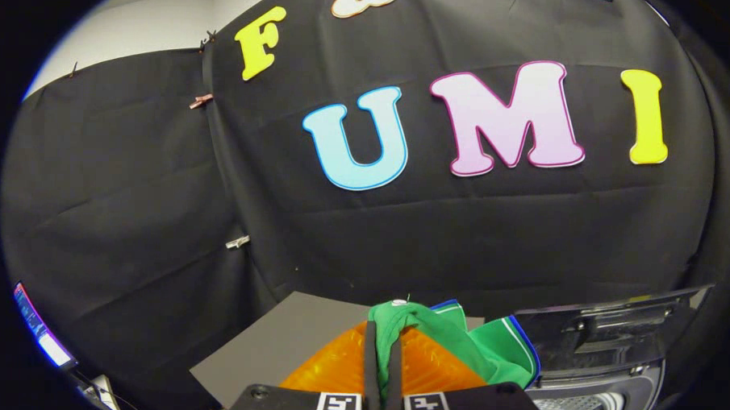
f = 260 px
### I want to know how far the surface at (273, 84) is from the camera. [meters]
0.789

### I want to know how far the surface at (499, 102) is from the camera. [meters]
0.532

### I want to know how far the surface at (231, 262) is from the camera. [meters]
1.030

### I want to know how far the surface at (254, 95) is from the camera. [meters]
0.843

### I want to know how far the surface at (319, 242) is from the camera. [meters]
0.991

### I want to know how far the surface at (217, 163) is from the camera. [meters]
1.017

